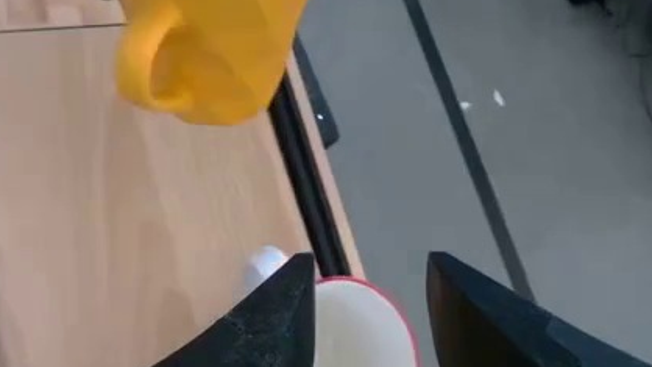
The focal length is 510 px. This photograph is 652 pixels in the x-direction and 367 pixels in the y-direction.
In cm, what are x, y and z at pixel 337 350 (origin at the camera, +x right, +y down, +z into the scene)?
(0.6, 8.5, 25.5)

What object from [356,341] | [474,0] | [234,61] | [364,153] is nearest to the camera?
[234,61]

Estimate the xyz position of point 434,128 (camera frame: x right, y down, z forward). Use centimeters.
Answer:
(36.0, -18.1, 166.8)

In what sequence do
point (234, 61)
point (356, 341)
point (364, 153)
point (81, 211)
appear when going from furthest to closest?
point (364, 153)
point (81, 211)
point (356, 341)
point (234, 61)

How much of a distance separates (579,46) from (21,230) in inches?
92.01

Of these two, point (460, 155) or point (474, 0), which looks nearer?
point (460, 155)

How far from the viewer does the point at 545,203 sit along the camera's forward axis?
1.776 meters

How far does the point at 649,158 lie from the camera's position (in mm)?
2124

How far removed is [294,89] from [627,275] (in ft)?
6.100

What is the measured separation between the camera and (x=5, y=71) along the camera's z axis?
0.319 meters

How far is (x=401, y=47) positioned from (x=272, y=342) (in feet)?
5.726

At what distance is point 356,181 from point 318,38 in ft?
1.567

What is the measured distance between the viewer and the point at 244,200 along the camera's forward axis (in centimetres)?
36.8

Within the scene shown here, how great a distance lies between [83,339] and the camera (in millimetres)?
295

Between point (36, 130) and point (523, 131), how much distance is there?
5.849ft

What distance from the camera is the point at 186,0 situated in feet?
0.609

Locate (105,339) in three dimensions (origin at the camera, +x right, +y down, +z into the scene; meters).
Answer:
(-0.132, 0.093, 0.300)

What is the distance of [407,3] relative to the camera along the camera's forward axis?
1.796m

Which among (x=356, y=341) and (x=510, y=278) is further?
(x=510, y=278)

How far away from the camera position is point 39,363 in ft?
0.927

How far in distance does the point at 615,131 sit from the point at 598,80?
0.778 feet

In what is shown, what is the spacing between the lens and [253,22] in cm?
19.8

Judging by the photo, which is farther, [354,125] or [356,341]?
[354,125]
